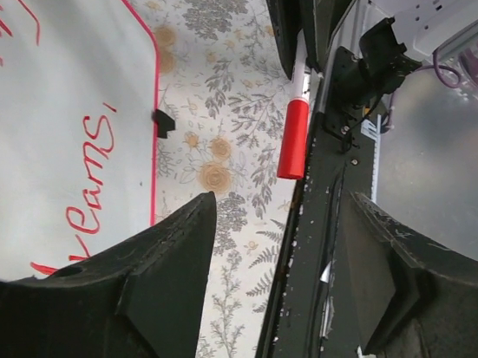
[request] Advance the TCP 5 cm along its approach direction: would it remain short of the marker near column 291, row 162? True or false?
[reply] false
